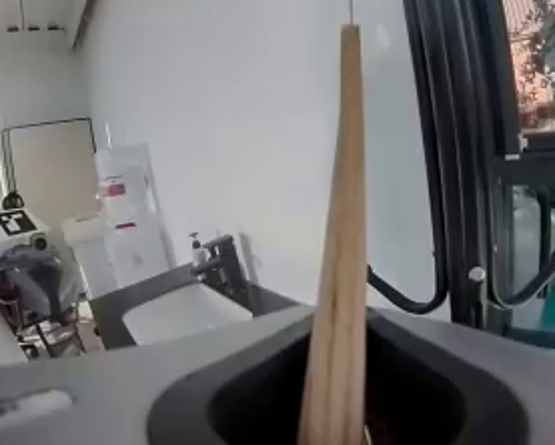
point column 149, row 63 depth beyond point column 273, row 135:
596 millimeters.
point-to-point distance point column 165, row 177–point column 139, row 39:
752 millimeters.
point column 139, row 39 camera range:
1399 millimeters.
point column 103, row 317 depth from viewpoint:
988 millimeters.
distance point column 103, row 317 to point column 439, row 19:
1173 millimeters.
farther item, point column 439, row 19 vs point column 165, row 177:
Point column 165, row 177.
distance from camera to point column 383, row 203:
546 millimeters.
